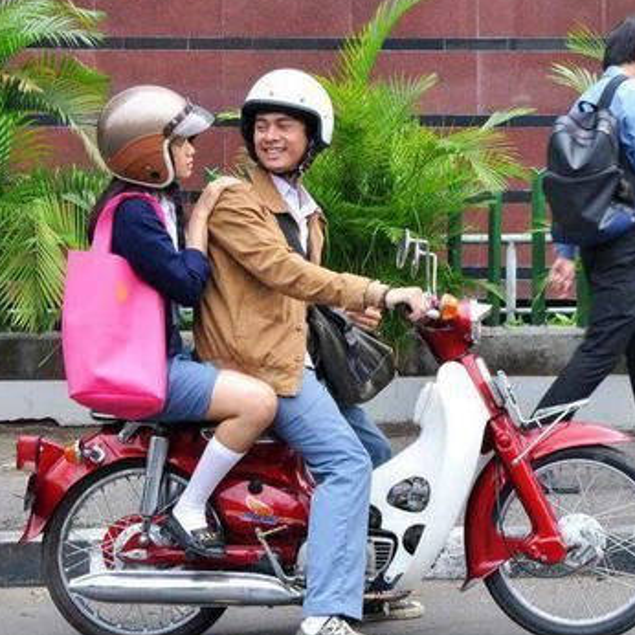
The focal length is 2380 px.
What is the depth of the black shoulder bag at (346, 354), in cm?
661.7
